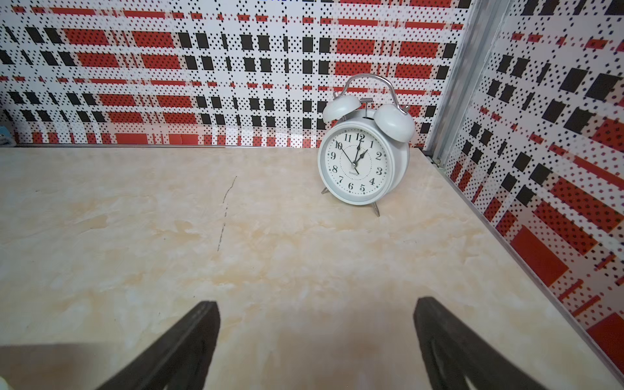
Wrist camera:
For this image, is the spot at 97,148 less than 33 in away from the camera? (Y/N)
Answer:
Y
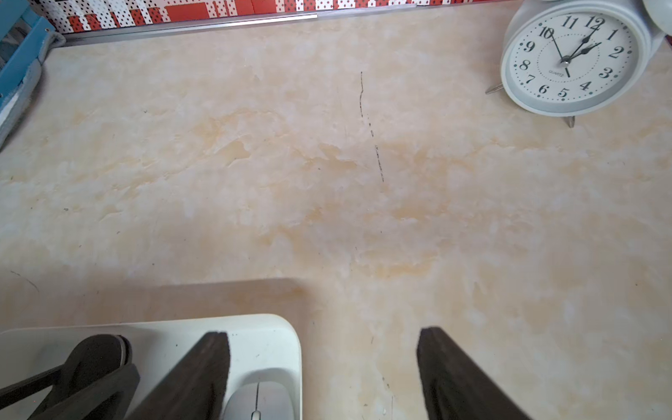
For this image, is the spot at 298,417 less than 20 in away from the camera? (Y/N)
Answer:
Y
